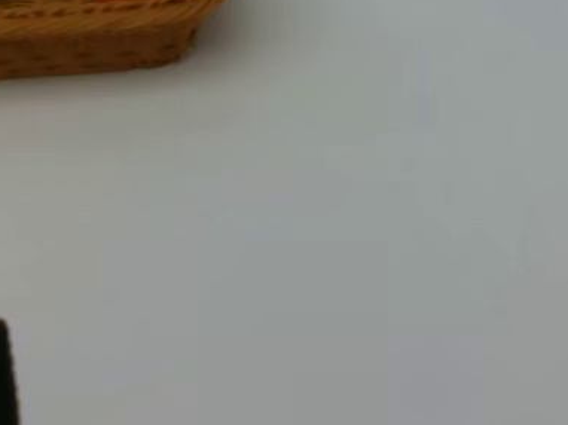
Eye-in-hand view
[request] Is the tan basket at (x=27, y=33) on the left or right of the gripper as seen in the photo?
[reply] Left
[request] how far ahead of the gripper tips is the tan basket at (x=27, y=33) along its axis
(in inches)
[reply] About 14.6 inches
